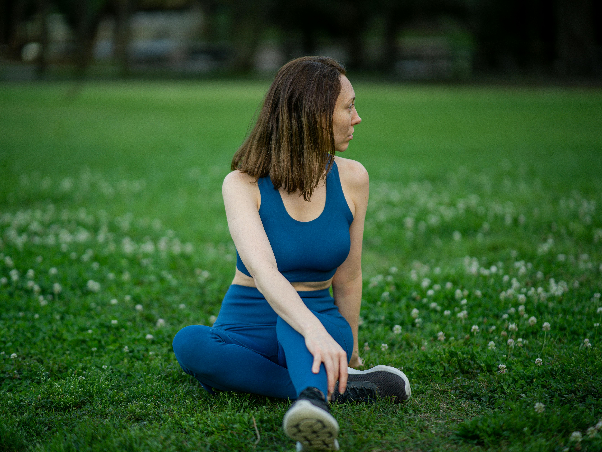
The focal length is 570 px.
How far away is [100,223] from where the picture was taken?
738cm

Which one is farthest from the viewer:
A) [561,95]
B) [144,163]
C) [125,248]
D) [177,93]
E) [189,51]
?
[189,51]

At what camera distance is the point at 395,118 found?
19.9 m

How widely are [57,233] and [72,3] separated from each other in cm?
5911

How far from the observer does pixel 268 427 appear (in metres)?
2.99

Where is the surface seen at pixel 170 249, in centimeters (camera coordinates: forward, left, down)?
(634, 144, 26)

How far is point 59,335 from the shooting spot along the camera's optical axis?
13.9 feet

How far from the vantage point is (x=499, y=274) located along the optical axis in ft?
17.0

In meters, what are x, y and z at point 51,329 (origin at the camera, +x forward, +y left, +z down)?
(4.33, 1.88, 0.78)

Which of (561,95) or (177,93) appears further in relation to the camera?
(177,93)

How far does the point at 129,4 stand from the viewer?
48.6m

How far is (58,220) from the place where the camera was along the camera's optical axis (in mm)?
7401

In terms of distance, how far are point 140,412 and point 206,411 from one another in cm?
37

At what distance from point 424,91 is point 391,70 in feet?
62.0

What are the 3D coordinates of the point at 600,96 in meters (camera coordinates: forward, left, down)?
(24.41, -12.68, -5.46)

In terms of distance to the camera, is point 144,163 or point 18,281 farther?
point 144,163

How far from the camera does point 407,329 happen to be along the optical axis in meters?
4.38

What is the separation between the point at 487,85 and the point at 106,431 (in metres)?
34.8

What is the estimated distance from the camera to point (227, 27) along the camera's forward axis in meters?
66.8

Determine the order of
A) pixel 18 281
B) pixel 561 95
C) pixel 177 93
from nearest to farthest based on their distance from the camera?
pixel 18 281 → pixel 561 95 → pixel 177 93

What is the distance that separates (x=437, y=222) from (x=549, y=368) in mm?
3792

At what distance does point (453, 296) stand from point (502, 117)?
52.8ft

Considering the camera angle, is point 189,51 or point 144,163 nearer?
point 144,163
